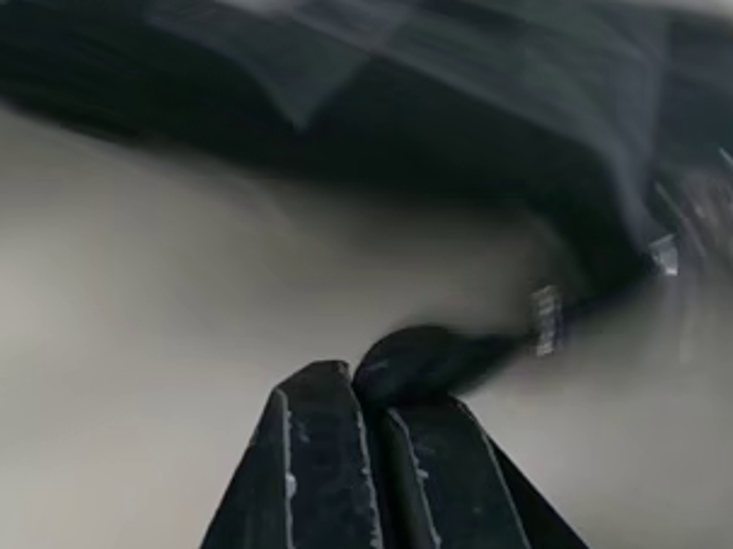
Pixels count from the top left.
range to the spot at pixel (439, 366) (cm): 9
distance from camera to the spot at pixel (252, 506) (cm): 7
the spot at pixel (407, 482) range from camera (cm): 7
